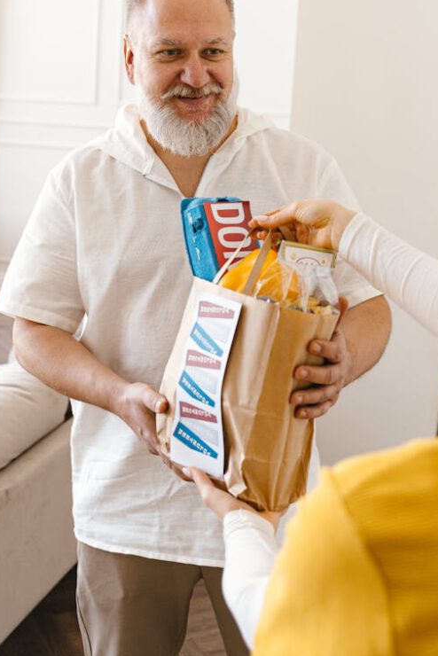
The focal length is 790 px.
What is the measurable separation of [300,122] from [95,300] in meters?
1.66

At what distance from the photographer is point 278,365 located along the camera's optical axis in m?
1.02

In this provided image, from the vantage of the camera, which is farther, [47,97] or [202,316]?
[47,97]

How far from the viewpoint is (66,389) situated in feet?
4.50

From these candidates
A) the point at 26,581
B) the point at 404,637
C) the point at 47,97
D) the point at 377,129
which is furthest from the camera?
the point at 47,97

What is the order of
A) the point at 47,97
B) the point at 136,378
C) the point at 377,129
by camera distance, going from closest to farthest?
the point at 136,378 < the point at 377,129 < the point at 47,97

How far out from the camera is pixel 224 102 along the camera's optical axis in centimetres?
140

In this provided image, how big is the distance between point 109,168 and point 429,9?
66.5 inches

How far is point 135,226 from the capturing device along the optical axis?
1376 millimetres

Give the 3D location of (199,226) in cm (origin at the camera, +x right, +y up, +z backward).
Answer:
(-3, 15, -115)

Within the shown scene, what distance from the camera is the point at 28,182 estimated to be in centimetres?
598

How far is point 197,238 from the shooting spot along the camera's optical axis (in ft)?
3.79

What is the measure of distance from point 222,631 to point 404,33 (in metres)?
2.07

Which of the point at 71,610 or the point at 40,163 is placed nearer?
the point at 71,610

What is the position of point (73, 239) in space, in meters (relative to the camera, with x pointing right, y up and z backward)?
(-0.26, 0.16, -1.40)

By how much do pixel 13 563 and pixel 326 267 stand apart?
1.39 meters

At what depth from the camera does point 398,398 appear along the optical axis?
2891mm

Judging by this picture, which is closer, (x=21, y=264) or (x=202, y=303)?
(x=202, y=303)

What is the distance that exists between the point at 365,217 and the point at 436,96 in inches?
68.6

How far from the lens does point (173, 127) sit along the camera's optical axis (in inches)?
54.1

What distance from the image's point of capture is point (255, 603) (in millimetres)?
718

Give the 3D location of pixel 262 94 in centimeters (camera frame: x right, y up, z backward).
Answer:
(29, 153, -508)

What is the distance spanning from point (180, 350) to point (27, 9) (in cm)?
538
